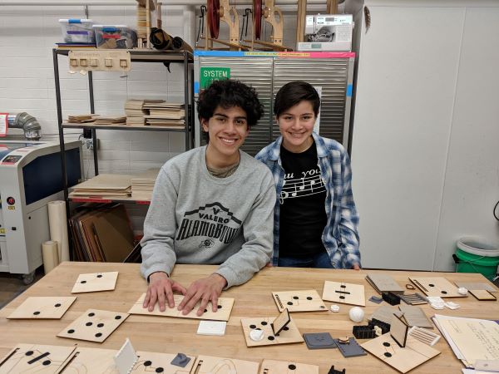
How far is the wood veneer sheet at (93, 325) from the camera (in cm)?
95.4
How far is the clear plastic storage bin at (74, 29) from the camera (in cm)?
250.6
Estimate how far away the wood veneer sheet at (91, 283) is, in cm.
117.4
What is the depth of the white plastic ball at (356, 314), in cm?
100.3
